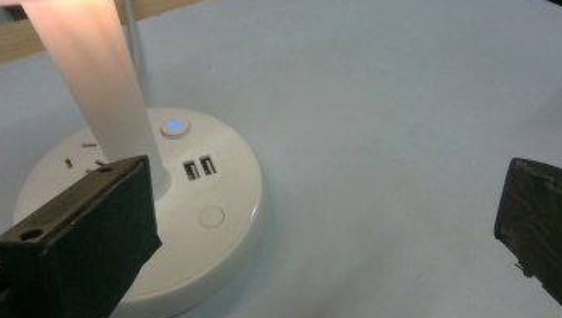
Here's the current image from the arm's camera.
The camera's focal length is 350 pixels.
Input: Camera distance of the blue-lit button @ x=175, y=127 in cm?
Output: 19.4 cm
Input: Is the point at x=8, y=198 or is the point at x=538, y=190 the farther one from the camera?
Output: The point at x=8, y=198
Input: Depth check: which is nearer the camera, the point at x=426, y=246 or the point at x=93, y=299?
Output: The point at x=93, y=299
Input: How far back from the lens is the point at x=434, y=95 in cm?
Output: 28.3 cm
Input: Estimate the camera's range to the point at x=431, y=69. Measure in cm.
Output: 30.6 cm
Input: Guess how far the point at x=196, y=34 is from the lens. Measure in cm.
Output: 31.3 cm
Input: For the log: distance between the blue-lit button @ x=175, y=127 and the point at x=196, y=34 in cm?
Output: 15.3 cm
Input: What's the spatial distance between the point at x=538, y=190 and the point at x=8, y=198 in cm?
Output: 23.9 cm
